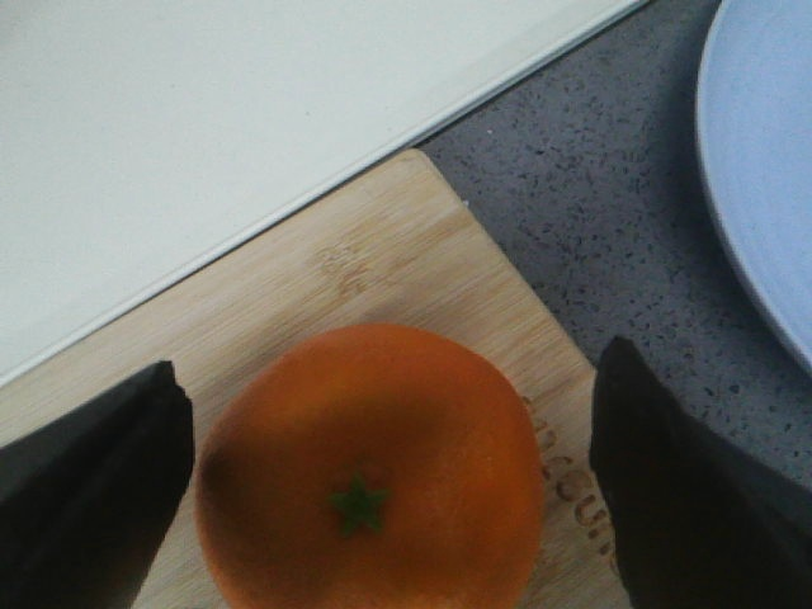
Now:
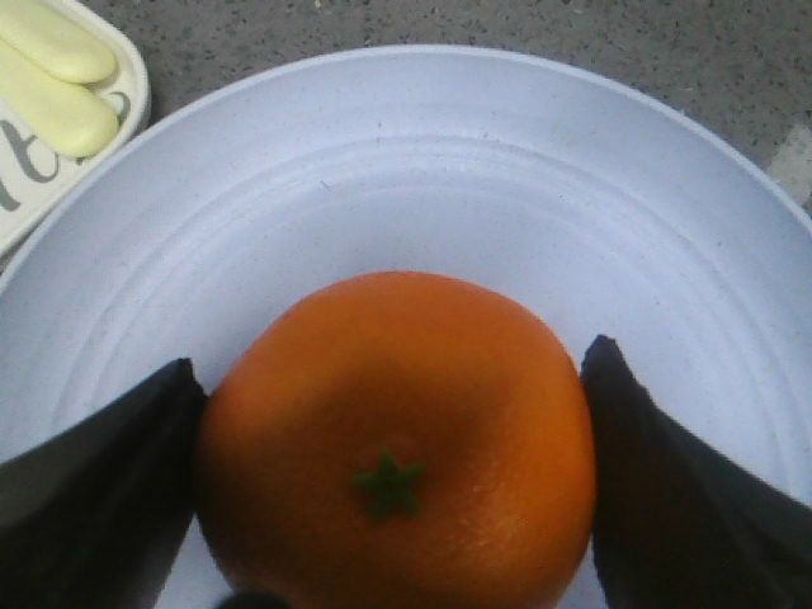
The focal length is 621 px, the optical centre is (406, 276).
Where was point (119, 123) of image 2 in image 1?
out of view
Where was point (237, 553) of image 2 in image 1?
on the gripper
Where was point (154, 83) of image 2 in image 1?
out of view
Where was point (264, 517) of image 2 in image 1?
on the gripper
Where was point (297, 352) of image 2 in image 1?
moved
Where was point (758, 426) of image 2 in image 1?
out of view
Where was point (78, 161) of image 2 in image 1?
out of view
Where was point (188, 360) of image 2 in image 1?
on the gripper
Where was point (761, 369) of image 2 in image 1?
out of view
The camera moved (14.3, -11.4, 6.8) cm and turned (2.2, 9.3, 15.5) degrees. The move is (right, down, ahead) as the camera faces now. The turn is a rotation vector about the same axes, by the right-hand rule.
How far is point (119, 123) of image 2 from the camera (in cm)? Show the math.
Match in image 1: out of view, so can't triangulate
Depth by eye ≈ 20.6 cm
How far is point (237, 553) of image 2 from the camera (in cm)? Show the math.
Match in image 1: it moves with the camera, so can't triangulate
Depth by eye ≈ 9.4 cm
